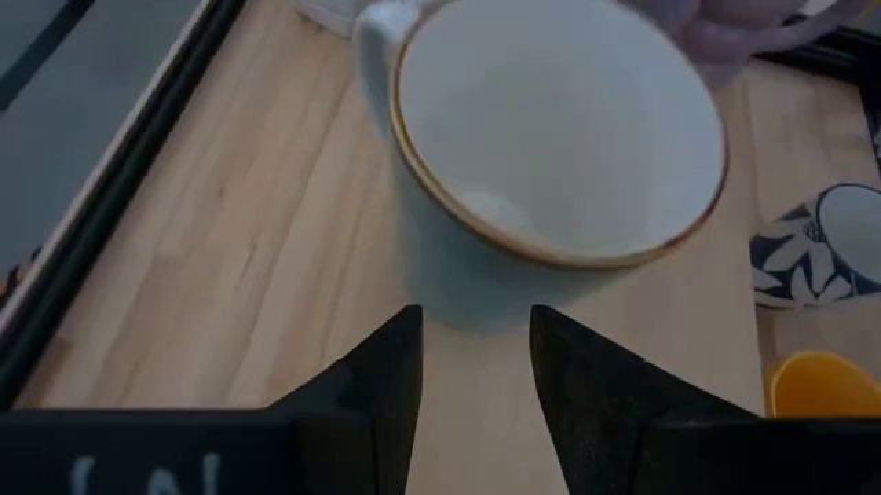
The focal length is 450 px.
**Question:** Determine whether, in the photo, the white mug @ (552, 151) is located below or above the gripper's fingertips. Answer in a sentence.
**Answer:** The white mug @ (552, 151) appears above the gripper's fingertips in the photo.

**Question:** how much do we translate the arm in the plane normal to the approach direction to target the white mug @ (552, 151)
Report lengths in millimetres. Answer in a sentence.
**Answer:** The offset is 18 mm to the right and 40 mm up.

